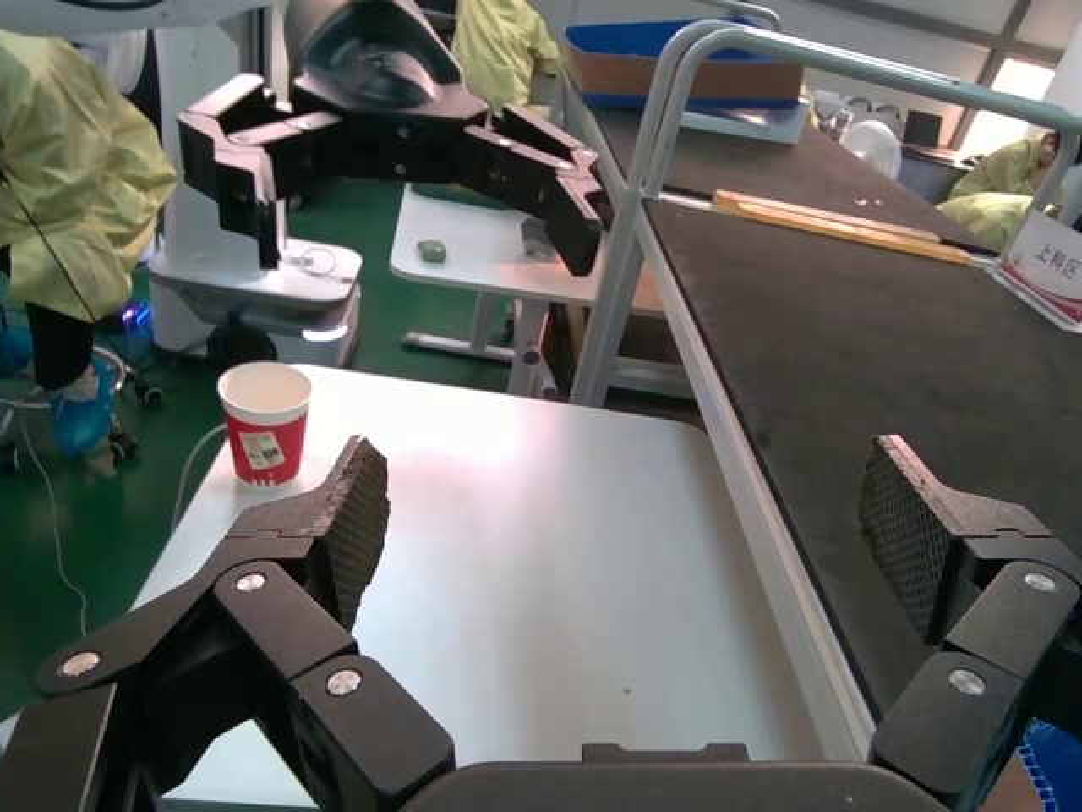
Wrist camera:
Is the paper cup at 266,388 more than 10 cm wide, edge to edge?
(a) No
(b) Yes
(a) No
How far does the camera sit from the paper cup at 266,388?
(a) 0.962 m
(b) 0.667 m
(b) 0.667 m
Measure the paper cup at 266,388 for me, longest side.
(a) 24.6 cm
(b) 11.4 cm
(b) 11.4 cm
